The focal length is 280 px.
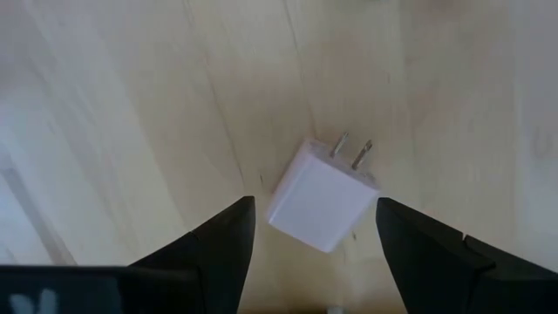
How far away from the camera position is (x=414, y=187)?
15.3cm

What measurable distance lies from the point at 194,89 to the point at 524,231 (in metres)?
0.20

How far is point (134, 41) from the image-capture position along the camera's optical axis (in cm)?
14.0

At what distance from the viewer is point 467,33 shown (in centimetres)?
12.5

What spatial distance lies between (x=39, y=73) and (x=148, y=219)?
10.0 cm

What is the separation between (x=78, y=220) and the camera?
183 mm

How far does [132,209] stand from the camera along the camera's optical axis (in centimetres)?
17.6

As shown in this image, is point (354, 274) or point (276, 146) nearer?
point (276, 146)

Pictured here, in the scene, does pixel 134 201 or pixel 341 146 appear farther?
pixel 134 201

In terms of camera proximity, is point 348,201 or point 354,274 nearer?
point 348,201

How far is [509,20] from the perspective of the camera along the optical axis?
12.2 cm

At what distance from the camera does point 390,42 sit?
0.425 ft

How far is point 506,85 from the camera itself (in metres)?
0.13

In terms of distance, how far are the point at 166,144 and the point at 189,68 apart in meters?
0.04

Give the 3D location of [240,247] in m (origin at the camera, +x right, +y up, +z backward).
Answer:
(-0.012, -0.026, -0.085)

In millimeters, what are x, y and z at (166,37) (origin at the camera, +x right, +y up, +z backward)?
(-57, 60, -138)

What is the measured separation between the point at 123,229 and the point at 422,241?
17.9cm

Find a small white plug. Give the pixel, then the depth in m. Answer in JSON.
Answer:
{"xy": [322, 200], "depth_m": 0.133}
